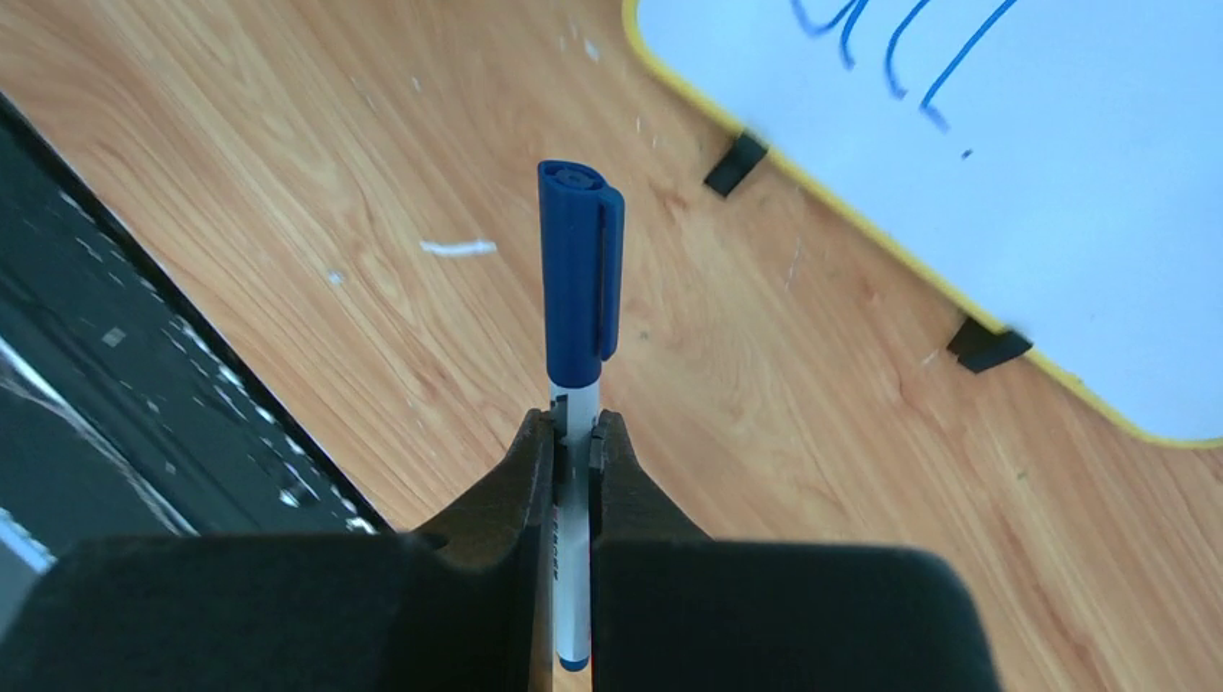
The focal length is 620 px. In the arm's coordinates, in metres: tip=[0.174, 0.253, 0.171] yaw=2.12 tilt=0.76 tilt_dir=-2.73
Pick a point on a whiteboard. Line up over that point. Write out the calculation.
Whiteboard: pixel (1000, 126)
Where the gripper would land: (554, 348)
Gap right in the image ≈ 0.156 m
Gap up in the image ≈ 0.088 m
Image right, in the arm's axes = (cos(yaw), sin(yaw)) = (cos(2.12), sin(2.12)) = (-0.522, 0.853)
Image up, in the arm's axes = (-sin(yaw), cos(yaw)) = (-0.853, -0.522)
Move = gap right × image right + gap up × image up = 0.156 × (-0.522, 0.853) + 0.088 × (-0.853, -0.522) = (-0.156, 0.087) m
Target = tip + move = (0.174, 0.253) + (-0.156, 0.087) = (0.018, 0.340) m
Distance to move = √((-0.156)² + 0.087²) = 0.179 m
Already lined up (within 0.02 m)? 0.179 ≥ 0.02, so no
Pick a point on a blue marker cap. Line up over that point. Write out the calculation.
Blue marker cap: pixel (579, 201)
Where the gripper would land: (554, 348)
Gap right in the image ≈ -0.004 m
Gap up in the image ≈ 0.047 m
Image right, in the arm's axes = (cos(yaw), sin(yaw)) = (cos(2.12), sin(2.12)) = (-0.522, 0.853)
Image up, in the arm's axes = (-sin(yaw), cos(yaw)) = (-0.853, -0.522)
Move = gap right × image right + gap up × image up = -0.004 × (-0.522, 0.853) + 0.047 × (-0.853, -0.522) = (-0.038, -0.028) m
Target = tip + move = (0.174, 0.253) + (-0.038, -0.028) = (0.136, 0.225) m
Distance to move = √((-0.038)² + (-0.028)²) = 0.047 m
Already lined up (within 0.02 m)? 0.047 ≥ 0.02, so no
